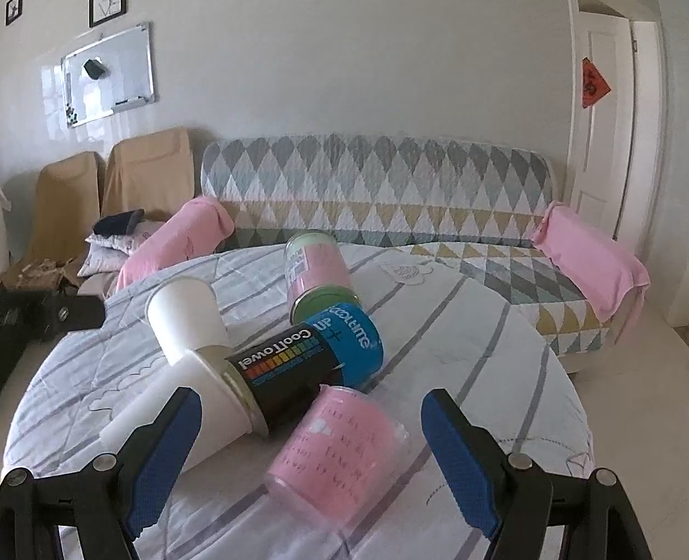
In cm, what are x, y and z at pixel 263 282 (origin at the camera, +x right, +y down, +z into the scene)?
(-10.0, 0.3, 41.0)

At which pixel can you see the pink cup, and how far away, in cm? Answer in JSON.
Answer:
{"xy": [338, 457], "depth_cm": 15.5}

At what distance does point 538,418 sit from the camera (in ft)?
0.745

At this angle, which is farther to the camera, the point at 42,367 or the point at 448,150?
the point at 448,150

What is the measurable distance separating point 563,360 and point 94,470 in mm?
1325

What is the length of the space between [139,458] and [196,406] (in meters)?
0.037

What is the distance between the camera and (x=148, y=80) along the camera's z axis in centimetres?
120.3

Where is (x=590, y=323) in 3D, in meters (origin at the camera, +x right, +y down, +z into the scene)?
(0.862, 0.127, 0.948)

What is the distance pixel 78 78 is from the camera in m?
1.114

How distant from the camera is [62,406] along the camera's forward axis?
21.4 centimetres

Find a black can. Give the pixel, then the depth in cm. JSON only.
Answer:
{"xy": [294, 374], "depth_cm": 21.1}

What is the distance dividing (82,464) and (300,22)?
1597 millimetres

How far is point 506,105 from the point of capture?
1.350 metres

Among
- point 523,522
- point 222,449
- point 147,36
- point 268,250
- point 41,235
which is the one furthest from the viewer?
point 41,235

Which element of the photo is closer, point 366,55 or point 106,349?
point 106,349

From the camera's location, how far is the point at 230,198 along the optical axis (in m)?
1.292

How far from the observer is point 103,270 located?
1.124m

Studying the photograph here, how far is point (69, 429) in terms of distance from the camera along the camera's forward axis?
19.5 centimetres

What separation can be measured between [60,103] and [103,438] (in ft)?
6.581
